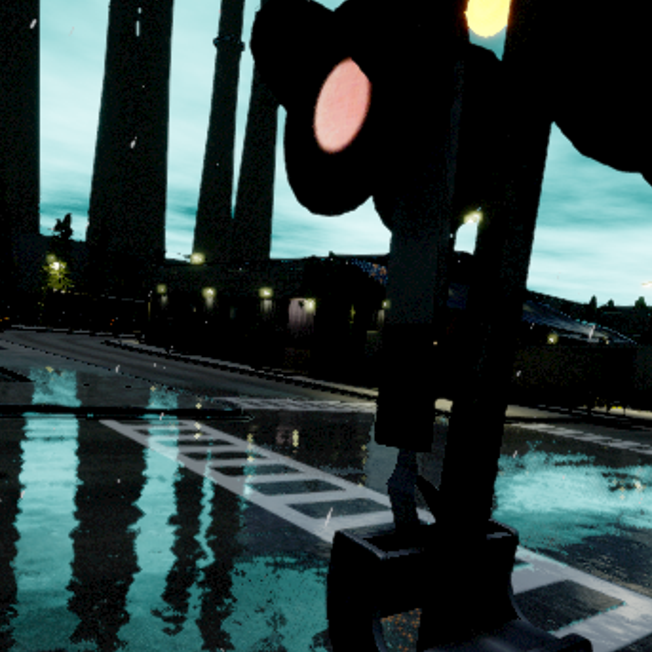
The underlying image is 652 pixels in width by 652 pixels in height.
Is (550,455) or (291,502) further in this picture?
(550,455)

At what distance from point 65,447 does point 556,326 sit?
131ft

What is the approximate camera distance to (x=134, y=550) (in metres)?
7.25

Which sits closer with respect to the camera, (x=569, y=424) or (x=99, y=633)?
(x=99, y=633)

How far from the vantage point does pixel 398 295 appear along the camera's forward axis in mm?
2340

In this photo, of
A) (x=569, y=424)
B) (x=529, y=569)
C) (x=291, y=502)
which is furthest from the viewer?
(x=569, y=424)

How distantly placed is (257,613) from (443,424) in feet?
64.6

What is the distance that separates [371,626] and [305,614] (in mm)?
4690

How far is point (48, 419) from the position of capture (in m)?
15.7

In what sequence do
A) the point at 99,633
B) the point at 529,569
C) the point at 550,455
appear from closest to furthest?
1. the point at 99,633
2. the point at 529,569
3. the point at 550,455

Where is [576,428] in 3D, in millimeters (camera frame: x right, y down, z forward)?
(12530, 5242, 29745)

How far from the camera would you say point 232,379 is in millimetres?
35389

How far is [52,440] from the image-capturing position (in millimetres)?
13185

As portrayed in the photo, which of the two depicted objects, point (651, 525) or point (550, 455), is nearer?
point (651, 525)

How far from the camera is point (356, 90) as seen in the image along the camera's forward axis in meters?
2.28

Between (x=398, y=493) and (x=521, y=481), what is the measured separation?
13562mm

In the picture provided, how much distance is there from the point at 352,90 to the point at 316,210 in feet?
1.38

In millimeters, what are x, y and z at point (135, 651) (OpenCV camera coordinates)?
(-1655, 2828, 4910)

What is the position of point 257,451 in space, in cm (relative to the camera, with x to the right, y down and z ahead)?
(-166, 312, 1453)

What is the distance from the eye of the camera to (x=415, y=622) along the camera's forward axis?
6049 millimetres

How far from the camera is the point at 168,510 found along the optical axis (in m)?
9.03

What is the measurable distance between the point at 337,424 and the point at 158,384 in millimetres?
8227

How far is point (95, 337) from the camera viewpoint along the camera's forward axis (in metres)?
73.7
